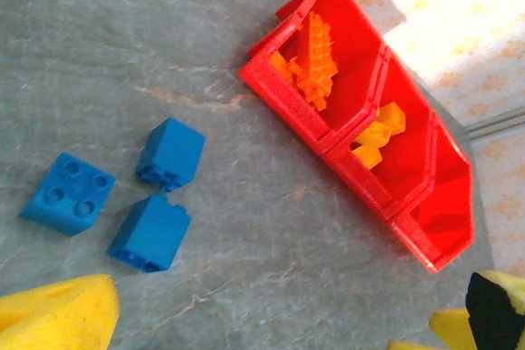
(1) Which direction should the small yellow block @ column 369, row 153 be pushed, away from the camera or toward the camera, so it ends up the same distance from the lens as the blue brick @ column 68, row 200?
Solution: Toward the camera
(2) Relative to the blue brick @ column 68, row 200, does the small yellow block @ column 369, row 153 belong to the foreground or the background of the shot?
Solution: The background
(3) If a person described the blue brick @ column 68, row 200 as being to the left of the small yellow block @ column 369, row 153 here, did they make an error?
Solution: No
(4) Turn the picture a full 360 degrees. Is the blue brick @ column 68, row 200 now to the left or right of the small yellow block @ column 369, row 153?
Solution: Left
